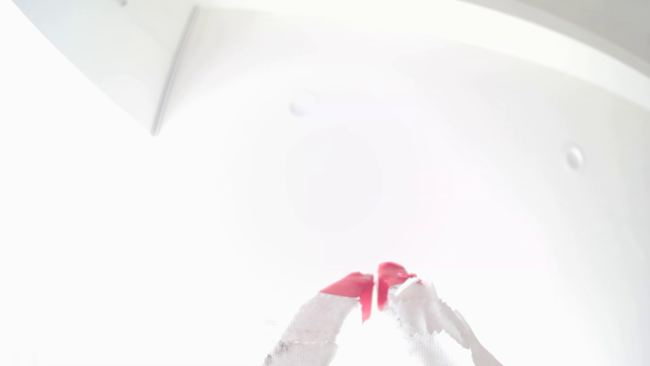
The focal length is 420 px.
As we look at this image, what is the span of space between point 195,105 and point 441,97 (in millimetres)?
151

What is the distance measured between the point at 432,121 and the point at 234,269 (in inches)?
5.73

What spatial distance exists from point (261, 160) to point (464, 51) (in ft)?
0.487

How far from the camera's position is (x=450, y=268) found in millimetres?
233

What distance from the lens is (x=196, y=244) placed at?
0.758ft

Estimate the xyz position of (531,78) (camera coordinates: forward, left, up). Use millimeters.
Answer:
(253, -132, 78)

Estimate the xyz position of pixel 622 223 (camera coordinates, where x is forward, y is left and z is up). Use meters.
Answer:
(0.240, -0.208, -0.023)

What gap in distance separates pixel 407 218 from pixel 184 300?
0.463 feet

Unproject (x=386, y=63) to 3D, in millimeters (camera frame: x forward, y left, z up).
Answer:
(246, -28, 78)

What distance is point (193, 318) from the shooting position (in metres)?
0.226

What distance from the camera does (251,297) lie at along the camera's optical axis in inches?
9.02

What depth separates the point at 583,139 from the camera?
248 mm

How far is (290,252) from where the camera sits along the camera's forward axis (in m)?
0.233

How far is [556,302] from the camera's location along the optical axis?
0.760ft

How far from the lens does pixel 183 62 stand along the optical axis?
0.777 ft

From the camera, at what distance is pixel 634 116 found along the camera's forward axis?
0.249 m

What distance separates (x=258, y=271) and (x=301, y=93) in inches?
4.21

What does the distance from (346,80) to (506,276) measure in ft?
0.505
